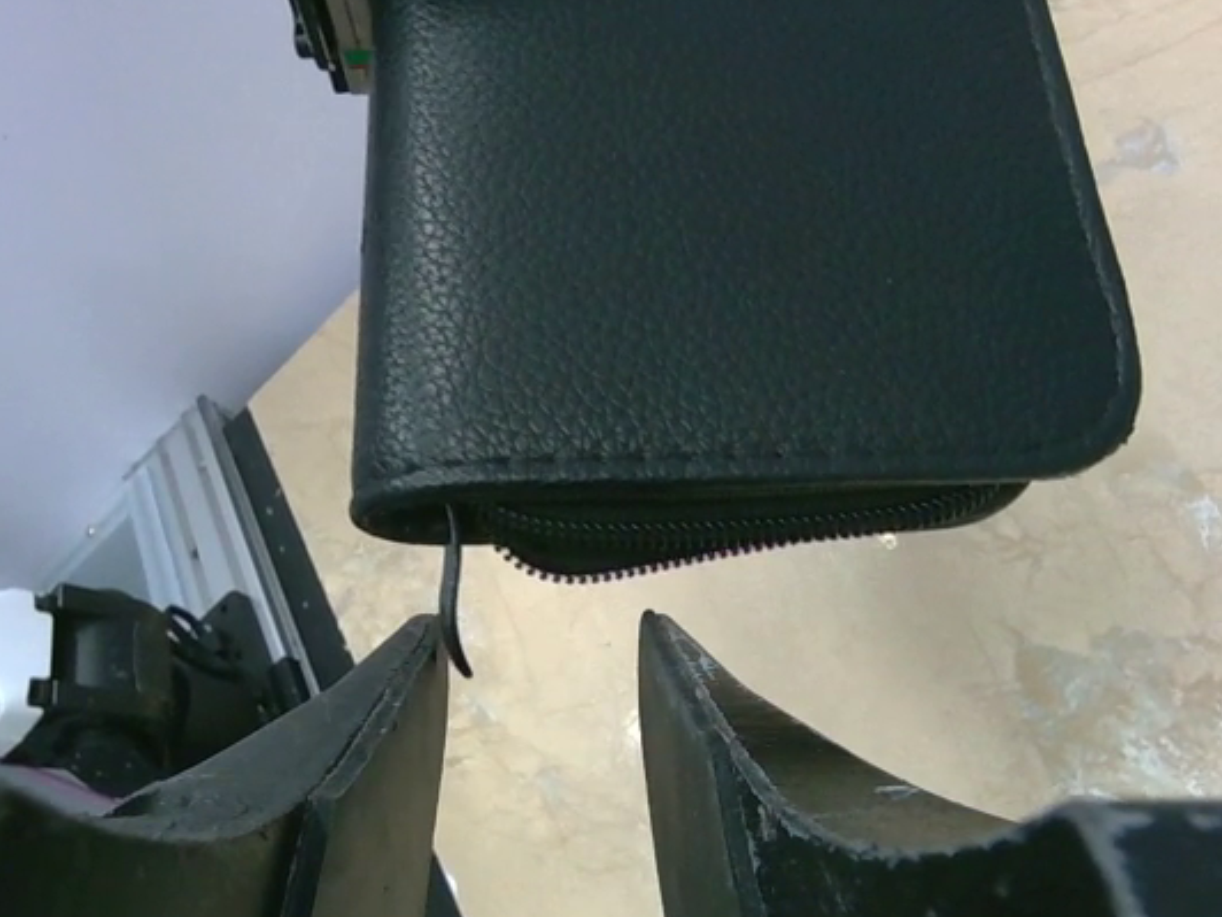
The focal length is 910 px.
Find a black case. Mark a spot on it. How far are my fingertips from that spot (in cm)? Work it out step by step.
Where the fingertips would meet: at (538, 633), depth: about 14.9 cm
Black case: at (740, 256), depth: about 12.1 cm
Forward = object depth - fingertip depth = 12.1 - 14.9 = -2.8 cm
Right of the fingertips: about 2.8 cm
Down from the fingertips: about -5.4 cm
Straight-line distance = sqrt(forward^2 + right^2 + down^2) = sqrt((-2.8)^2 + 2.8^2 + (-5.4)^2) = 6.7 cm
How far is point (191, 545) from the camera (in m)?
0.65
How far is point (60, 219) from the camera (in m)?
0.58
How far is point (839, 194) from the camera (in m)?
0.12
